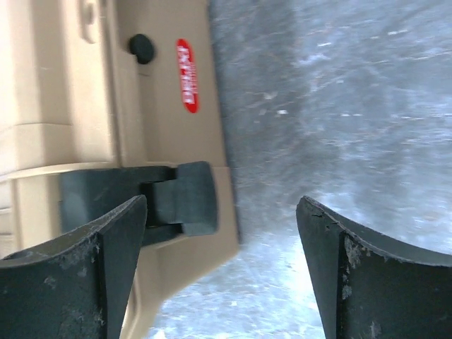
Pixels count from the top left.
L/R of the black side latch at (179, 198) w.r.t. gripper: left
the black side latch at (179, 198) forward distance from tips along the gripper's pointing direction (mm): 20
